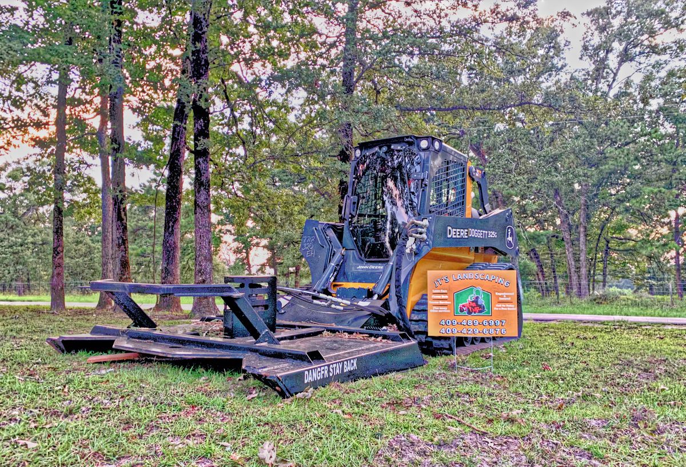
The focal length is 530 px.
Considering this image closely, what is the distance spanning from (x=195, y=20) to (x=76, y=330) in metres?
7.00

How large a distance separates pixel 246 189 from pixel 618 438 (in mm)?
11972

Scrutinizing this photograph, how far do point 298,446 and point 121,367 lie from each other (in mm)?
2786

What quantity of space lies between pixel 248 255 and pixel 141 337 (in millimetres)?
30817

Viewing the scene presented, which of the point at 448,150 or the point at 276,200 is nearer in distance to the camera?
the point at 448,150

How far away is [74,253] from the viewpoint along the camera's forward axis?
4716 centimetres

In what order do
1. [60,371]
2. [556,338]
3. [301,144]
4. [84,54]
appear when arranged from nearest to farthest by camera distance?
1. [60,371]
2. [556,338]
3. [84,54]
4. [301,144]

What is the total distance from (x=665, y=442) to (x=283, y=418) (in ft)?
8.27

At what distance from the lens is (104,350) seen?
5.75m

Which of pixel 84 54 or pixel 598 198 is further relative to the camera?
pixel 598 198

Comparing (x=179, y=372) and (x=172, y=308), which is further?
(x=172, y=308)

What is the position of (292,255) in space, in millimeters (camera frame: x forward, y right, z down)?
(26906, -2556, 1110)

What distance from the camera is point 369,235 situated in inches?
308

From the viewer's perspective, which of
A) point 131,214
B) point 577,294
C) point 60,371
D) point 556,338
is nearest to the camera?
point 60,371

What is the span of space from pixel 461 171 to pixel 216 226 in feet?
85.8

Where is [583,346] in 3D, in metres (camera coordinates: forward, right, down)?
(7.90, 3.62, 1.69)

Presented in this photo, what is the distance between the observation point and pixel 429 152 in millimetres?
7410

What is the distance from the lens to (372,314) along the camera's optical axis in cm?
635

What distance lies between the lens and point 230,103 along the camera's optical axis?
41.3 ft

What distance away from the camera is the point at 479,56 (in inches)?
528

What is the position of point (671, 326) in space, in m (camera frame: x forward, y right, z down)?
(11.52, 7.18, 2.04)

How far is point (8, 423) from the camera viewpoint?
3.35 metres

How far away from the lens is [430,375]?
211 inches
